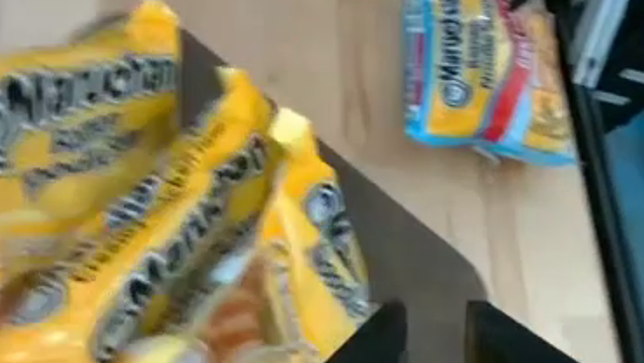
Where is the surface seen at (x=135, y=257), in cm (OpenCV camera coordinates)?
(-5.4, 2.2, 16.8)

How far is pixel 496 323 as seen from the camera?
0.295 feet

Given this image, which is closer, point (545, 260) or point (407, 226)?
point (407, 226)

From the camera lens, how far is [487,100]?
1.133 ft

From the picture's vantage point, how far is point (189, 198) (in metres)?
0.186

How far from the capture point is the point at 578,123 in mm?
426

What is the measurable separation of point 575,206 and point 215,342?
305 mm

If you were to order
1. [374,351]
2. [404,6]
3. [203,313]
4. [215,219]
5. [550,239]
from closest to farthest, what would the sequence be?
1. [374,351]
2. [203,313]
3. [215,219]
4. [550,239]
5. [404,6]

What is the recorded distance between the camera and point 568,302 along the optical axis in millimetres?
346

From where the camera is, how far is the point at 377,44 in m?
0.386

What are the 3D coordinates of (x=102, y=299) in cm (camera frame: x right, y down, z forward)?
(-6.0, 3.3, 15.9)

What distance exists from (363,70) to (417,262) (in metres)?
0.169

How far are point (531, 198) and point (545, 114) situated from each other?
0.058 m

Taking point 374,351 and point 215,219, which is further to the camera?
point 215,219

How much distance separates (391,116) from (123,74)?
198 mm

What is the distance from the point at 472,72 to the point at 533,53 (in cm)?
4.7

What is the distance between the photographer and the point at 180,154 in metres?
0.196

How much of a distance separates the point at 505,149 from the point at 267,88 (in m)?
0.150

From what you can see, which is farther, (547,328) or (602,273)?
(602,273)

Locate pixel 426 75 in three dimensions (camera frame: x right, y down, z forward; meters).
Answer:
(0.066, -0.065, 0.352)

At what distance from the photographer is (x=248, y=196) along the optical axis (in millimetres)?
204

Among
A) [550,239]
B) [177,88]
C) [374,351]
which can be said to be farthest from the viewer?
[550,239]

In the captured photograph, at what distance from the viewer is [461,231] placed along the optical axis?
34.3 centimetres
